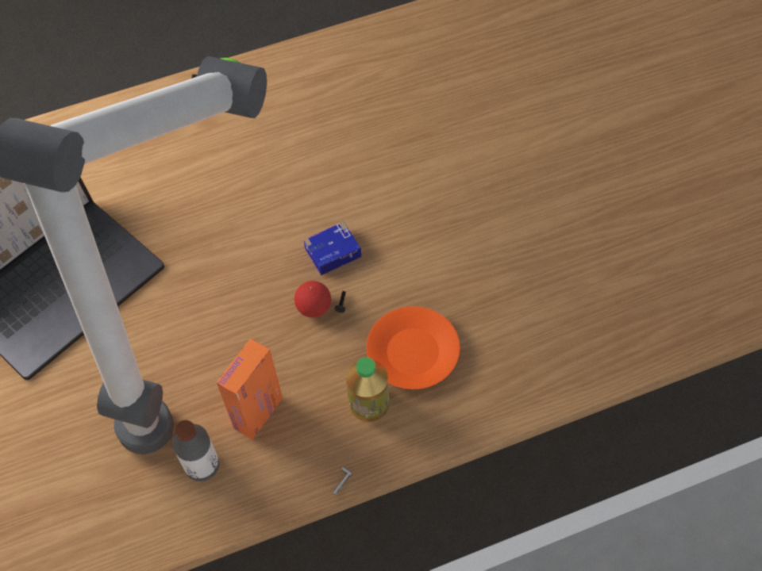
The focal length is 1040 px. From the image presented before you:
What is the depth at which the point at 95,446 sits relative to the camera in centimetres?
173.5

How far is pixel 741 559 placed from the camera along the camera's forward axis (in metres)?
1.579

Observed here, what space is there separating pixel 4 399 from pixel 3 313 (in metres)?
0.165

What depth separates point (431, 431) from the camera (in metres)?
1.732

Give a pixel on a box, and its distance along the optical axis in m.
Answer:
[332, 248], 1.889 m

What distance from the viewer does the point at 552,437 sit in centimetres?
238.2

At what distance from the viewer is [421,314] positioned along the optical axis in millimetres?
1829

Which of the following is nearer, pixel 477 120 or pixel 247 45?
pixel 477 120

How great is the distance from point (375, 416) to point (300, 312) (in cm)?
23.7

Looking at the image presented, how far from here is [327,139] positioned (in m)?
2.060

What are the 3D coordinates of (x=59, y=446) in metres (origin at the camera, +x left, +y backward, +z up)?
(0.536, -1.738, -0.269)

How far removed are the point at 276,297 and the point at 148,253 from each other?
10.12 inches

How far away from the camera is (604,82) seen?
2115mm

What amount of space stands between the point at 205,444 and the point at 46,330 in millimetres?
424

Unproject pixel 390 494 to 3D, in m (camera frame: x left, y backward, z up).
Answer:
(-0.022, -2.323, -0.467)

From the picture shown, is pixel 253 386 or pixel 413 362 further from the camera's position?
pixel 413 362

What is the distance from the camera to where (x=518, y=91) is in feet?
6.920

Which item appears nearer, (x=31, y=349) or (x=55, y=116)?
(x=31, y=349)
